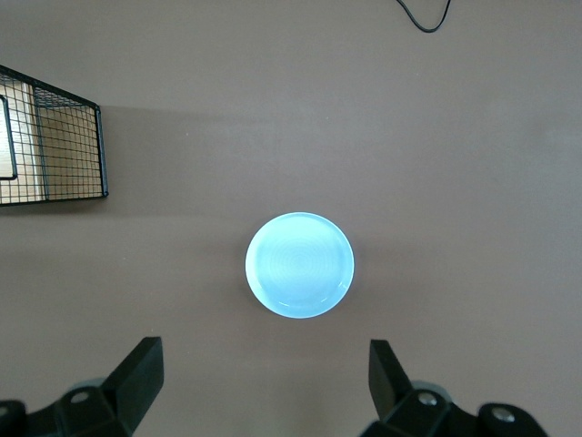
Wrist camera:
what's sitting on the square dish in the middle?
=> The dish is round, not square, and it looks empty.
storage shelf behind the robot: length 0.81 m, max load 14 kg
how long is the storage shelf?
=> 0.81 m
Give me the direct distance from the plate near (300, 266) to the spot at (26, 344). In cm, please. Return JSON.
=> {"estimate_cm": 52.4}
So how far away from us is the plate near (300, 266) in this picture in cm? Return JSON.
=> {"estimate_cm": 61.4}
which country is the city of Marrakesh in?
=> Morocco
What's the z-distance of the spot at (461, 70) from the camera in cm? Return JSON.
=> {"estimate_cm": 57.4}
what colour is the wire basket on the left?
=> black
Depth estimate for the spot at (395, 173), please. In cm, please. Return JSON.
=> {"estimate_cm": 59.6}
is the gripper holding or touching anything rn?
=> no, nothing
